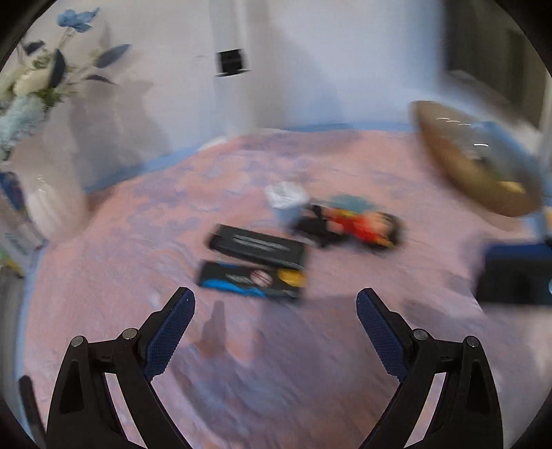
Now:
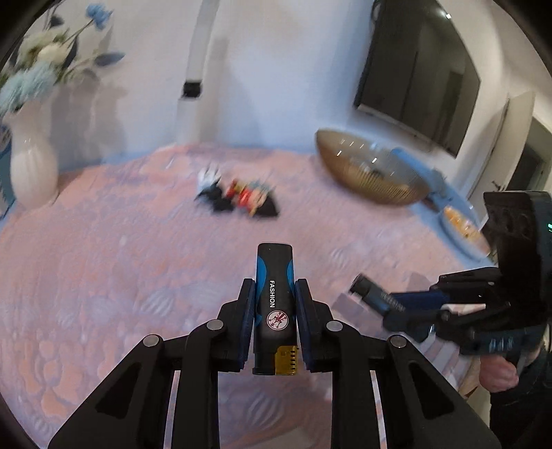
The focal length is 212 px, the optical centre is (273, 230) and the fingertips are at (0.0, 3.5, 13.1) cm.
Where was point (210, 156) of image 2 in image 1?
[275, 152]
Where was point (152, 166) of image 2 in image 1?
[193, 175]
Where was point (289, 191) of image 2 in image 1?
[391, 197]
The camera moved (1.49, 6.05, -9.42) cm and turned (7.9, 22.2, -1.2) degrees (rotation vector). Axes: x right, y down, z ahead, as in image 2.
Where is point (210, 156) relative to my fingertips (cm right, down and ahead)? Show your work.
Match in image 1: (275, 152)
Lens distortion: too large to triangulate
Depth by eye ≈ 32.5 cm
Right of the camera ≈ -10.3 cm
Down from the camera ≈ -12.1 cm
Offset = (right, down, depth) − fingertips = (-10.3, -12.1, 32.5) − (0.0, 3.5, 13.1) = (-10.3, -15.6, 19.4) cm
Between the fingers? no
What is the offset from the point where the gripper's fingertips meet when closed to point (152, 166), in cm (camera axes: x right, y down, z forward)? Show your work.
Match in image 1: (193, 175)
Lens distortion: too large to triangulate
Depth by eye ≈ 27.3 cm
Right of the camera ≈ -18.3 cm
Down from the camera ≈ -9.6 cm
Offset = (right, down, depth) − fingertips = (-18.3, -9.6, 27.3) − (0.0, 3.5, 13.1) = (-18.3, -13.1, 14.2) cm
Between the fingers? no
